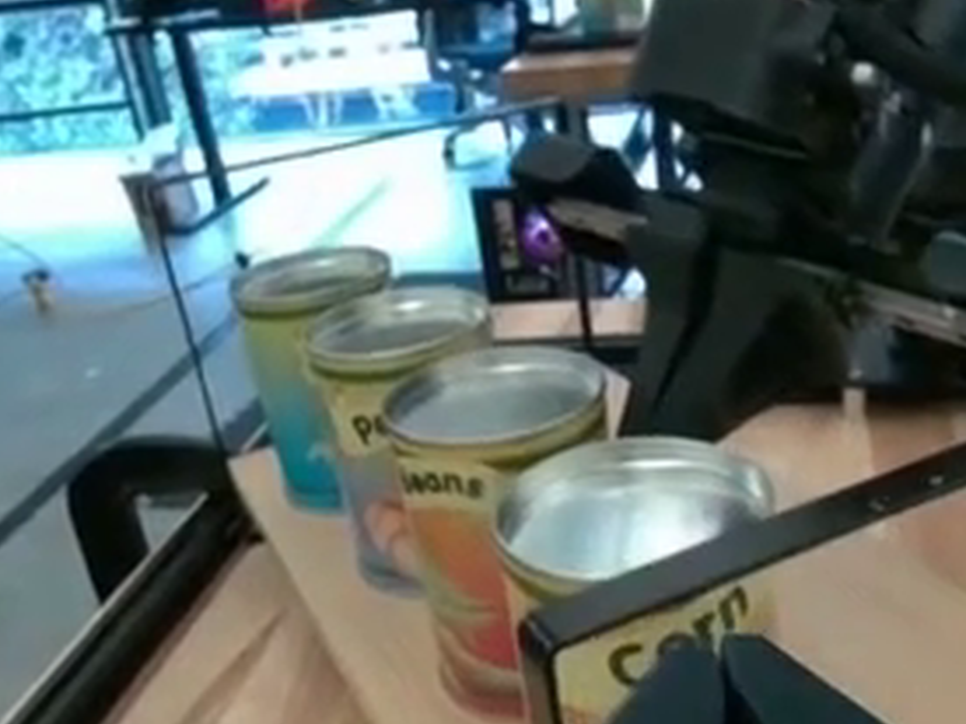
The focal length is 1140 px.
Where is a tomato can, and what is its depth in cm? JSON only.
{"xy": [295, 285], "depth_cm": 46.8}
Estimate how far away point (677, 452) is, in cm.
29.3
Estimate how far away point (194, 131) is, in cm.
393.7
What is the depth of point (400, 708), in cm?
37.1
